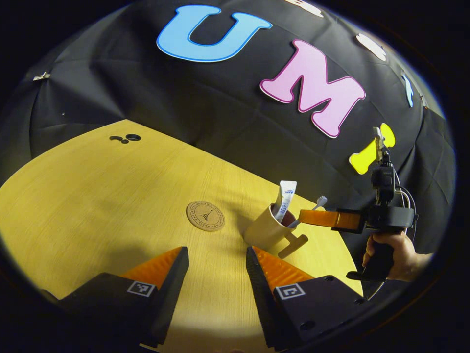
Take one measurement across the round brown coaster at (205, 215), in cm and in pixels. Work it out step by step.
Real size ≈ 9.2 cm
Opposite edges: (186, 206), (224, 225)
Size in pixels = √((224 − 186)² + (225 − 206)²) = 42 px
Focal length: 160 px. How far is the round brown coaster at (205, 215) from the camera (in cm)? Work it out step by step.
Depth = focal length × real size ÷ size in pixels = 160 × 9.2 ÷ 42 = 35.0 cm
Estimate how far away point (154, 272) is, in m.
0.090
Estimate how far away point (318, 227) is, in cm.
53.5
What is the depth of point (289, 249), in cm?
25.7
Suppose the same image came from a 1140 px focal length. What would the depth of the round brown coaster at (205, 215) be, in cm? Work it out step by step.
Depth = focal length × real size ÷ size in pixels = 1140 × 9.2 ÷ 42 = 249.7 cm
